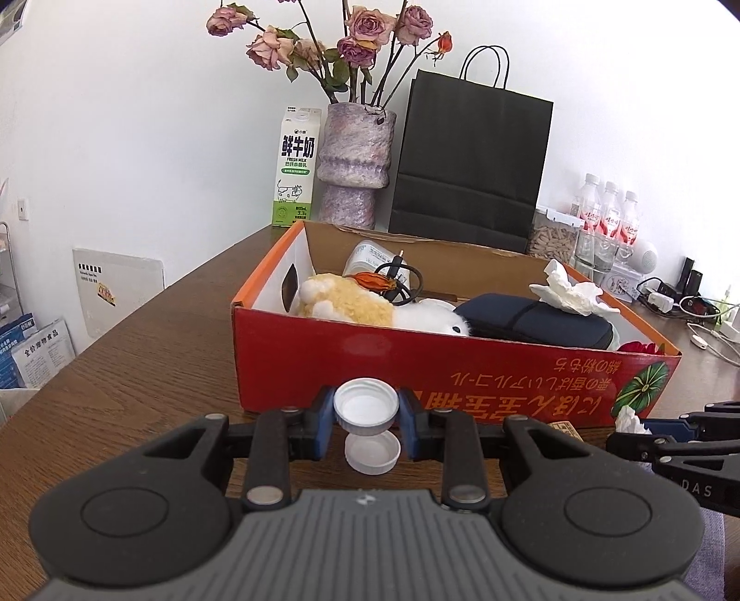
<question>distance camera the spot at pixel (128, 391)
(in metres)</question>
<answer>0.189 metres</answer>
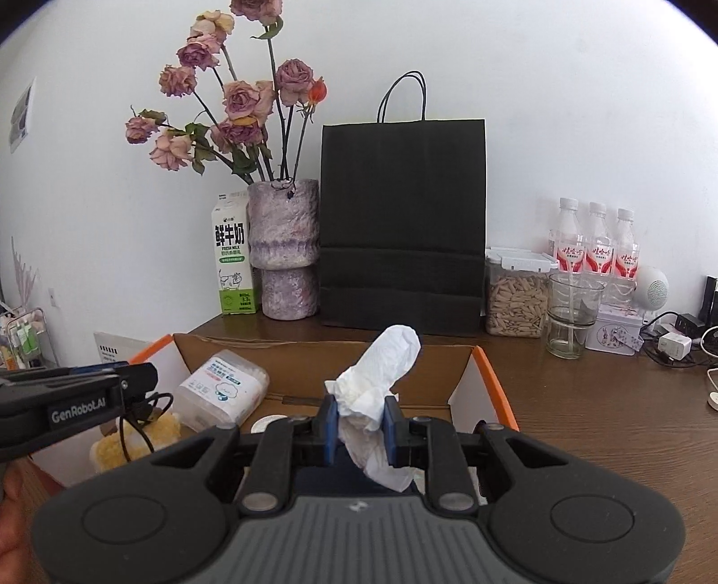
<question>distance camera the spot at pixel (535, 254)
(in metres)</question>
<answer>0.506 metres</answer>
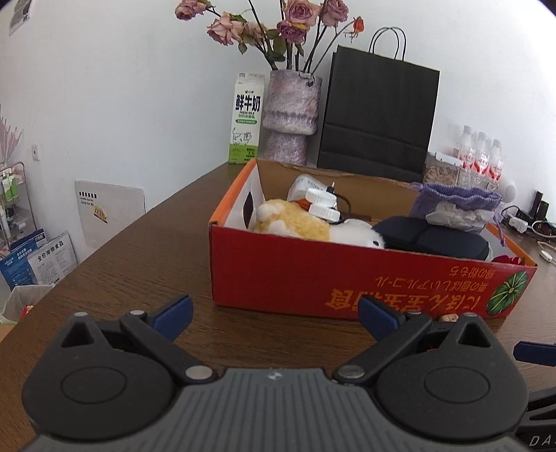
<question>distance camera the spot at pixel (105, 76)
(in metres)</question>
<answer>0.670 metres</answer>
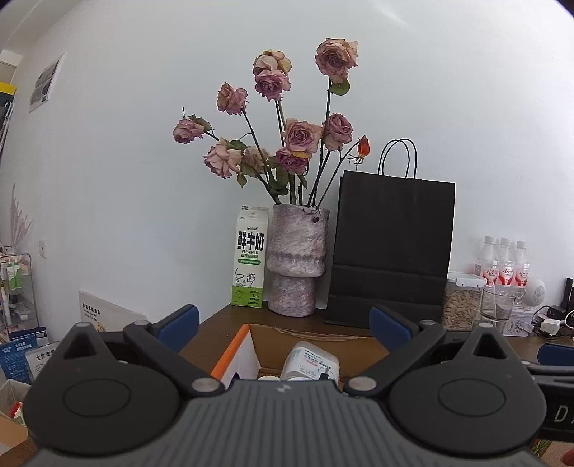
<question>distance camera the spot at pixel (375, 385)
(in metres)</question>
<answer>0.059 metres</answer>
